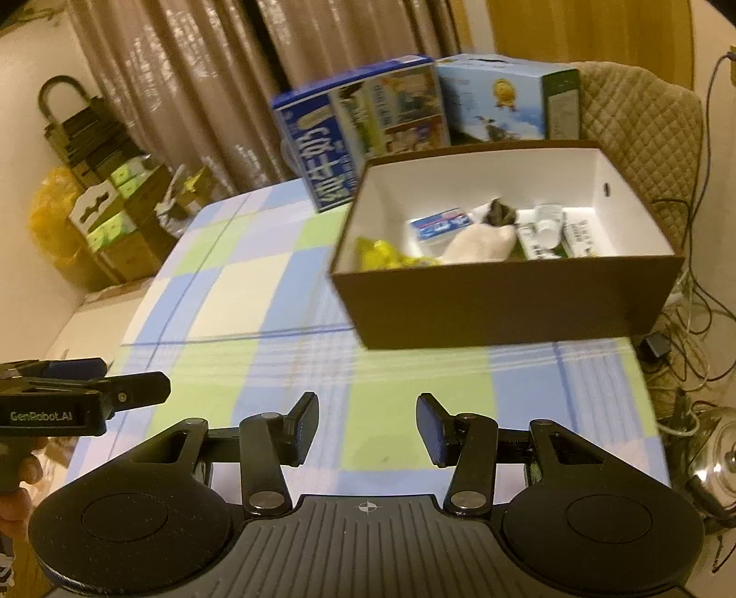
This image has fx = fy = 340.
Q1. What depth does the camera see the spot at pixel (296, 74) at (cm)? Leave out the unit.
A1. 121

Q2. Which one is less deep in the scene, the spot at pixel (192, 211) or the spot at pixel (562, 83)?
A2. spot at pixel (562, 83)

Q3. What's the camera depth reading for the spot at pixel (279, 91) (cm)? Leave out the unit.
A3. 129

Q4. How far are the spot at pixel (192, 211) and the spot at pixel (289, 483) from each other (cm)? Leave out the unit.
A4. 117

